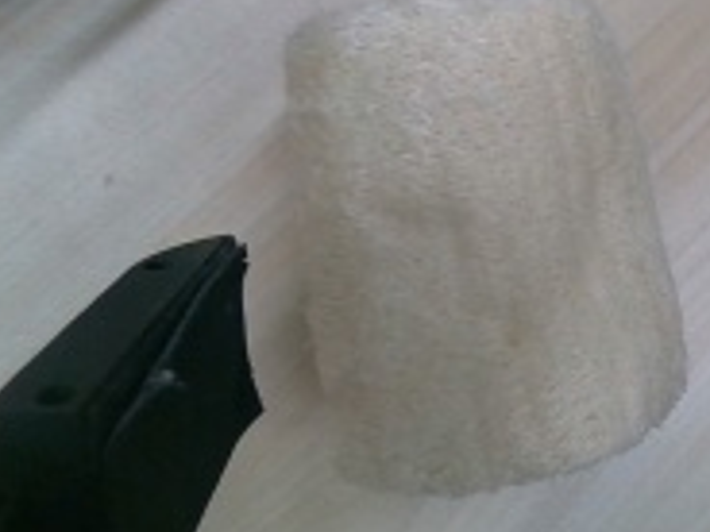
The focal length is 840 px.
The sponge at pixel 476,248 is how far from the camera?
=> 124 millimeters.
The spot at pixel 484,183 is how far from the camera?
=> 123 millimeters.
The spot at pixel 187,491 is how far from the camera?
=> 85 millimeters.
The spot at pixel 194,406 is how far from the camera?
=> 87 millimeters.
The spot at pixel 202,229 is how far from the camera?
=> 176 millimeters.
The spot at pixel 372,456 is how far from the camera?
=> 135 millimeters.
